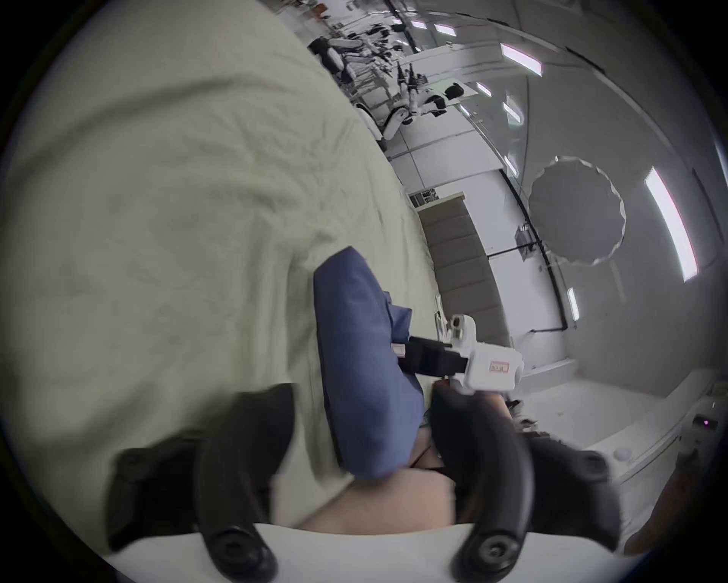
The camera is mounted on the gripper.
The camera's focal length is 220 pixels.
Q: Compute the norm of the vector from pixel 474,295 to pixel 503,174. I need it in cm.
A: 870.9 centimeters
Q: What's the distance from my viewpoint to pixel 503,174 (cm)?
A: 655.7 centimeters
Q: Now determine: pixel 414,141 or pixel 240,161, which is farther from the camera?
A: pixel 414,141
Q: Is it pixel 474,295 or pixel 310,438 that's farther from the camera?
A: pixel 474,295
Q: Which one is more in the foreground, pixel 315,169 or pixel 352,182?
A: pixel 315,169
